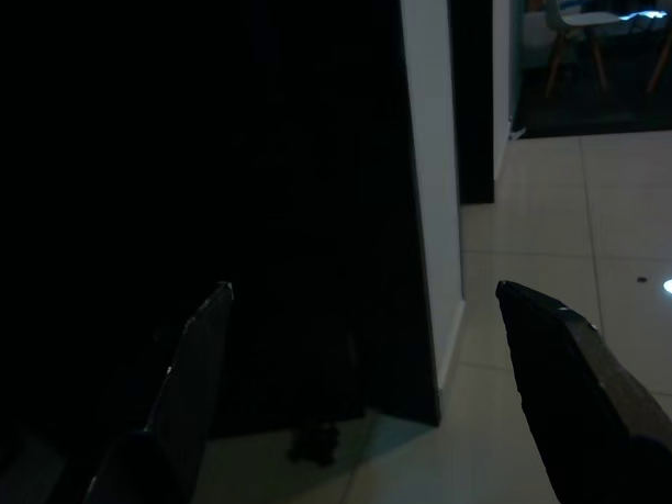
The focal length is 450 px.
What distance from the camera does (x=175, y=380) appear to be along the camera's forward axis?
0.247ft

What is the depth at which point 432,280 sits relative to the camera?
0.841 meters

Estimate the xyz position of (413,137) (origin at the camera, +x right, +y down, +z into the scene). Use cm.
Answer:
(11.5, -17.0, 67.0)

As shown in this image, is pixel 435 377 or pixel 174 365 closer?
pixel 174 365

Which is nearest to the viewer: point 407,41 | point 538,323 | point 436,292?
point 538,323

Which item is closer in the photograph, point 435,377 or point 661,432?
point 661,432

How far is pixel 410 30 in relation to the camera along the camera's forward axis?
0.617 m

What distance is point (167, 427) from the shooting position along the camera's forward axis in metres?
0.070

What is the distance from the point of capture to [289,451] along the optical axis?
0.979 meters

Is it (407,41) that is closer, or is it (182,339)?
(182,339)

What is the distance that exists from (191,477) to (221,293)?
0.040 metres

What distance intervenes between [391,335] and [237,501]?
0.459 m

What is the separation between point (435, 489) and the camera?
850 millimetres

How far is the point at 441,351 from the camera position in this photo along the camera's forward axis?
951mm

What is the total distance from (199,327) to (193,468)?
25 mm

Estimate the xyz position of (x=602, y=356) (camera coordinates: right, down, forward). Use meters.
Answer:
(0.045, 0.018, 0.075)

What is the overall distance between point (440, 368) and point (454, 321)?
0.158 meters

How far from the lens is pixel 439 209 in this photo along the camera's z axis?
869mm

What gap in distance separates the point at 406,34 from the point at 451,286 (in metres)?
0.580

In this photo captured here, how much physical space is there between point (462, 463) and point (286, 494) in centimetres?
35.6

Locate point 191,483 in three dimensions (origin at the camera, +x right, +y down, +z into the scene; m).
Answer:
(-0.025, 0.040, 0.078)

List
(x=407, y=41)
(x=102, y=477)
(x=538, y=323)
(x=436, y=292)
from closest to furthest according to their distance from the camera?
(x=102, y=477) < (x=538, y=323) < (x=407, y=41) < (x=436, y=292)

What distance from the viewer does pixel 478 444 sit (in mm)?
907
